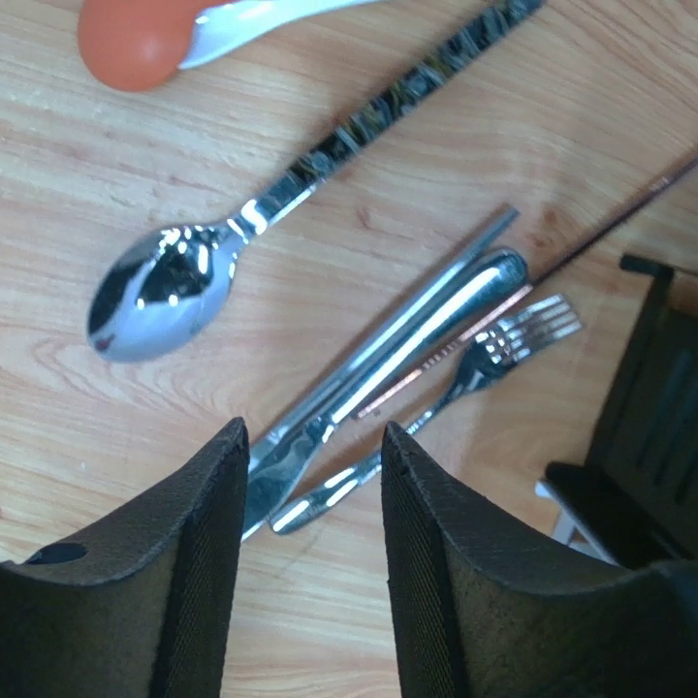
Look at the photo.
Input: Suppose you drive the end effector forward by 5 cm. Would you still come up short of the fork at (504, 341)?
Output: Yes
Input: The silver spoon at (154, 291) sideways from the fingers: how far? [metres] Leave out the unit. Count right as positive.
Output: -0.060
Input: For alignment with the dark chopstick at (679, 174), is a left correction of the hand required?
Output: No
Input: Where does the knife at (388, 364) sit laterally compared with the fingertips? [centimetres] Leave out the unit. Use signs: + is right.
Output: 3.1
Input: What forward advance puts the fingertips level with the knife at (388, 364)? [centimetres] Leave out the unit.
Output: 9.1
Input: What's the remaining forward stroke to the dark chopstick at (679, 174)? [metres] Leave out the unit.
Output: 0.144
